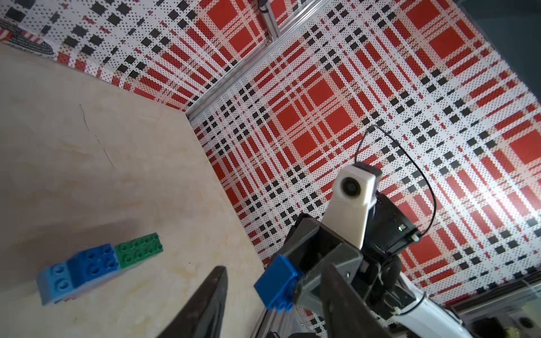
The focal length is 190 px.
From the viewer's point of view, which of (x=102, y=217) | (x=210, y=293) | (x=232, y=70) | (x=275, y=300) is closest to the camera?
(x=210, y=293)

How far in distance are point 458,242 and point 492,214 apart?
0.118 metres

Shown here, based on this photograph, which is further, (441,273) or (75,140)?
(441,273)

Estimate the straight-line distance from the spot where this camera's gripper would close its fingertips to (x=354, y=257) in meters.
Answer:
0.113

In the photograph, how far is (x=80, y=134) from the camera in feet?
1.208

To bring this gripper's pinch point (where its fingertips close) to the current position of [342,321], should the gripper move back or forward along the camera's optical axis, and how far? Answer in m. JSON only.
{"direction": "back", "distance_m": 0.021}

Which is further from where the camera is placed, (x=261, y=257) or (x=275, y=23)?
(x=261, y=257)

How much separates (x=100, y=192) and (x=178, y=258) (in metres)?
0.189

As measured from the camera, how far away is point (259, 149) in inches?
29.45

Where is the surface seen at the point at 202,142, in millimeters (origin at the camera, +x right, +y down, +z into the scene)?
(-306, -97, 821)

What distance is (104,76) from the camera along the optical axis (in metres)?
0.511

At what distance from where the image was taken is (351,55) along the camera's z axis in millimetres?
656

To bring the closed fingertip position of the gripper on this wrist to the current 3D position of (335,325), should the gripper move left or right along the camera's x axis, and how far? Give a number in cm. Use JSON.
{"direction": "right", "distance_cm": 2.6}

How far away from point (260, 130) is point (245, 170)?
160mm

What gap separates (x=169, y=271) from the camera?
37.6 cm

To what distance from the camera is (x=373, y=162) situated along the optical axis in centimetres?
63.6

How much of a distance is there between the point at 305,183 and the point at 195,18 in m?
0.577

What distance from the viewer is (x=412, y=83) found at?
0.605m

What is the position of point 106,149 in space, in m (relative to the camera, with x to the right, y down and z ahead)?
(-0.350, -0.035, 0.397)

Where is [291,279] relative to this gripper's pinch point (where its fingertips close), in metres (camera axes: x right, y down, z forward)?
(0.013, 0.029, 0.048)

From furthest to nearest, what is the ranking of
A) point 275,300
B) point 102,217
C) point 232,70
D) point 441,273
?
1. point 232,70
2. point 441,273
3. point 102,217
4. point 275,300

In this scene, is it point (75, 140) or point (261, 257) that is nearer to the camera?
point (75, 140)

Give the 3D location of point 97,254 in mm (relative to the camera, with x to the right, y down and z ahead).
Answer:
(-200, 93, 216)

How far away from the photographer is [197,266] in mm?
439

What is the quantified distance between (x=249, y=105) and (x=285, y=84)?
15.9 cm

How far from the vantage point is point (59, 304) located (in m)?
0.238

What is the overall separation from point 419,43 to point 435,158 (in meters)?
0.346
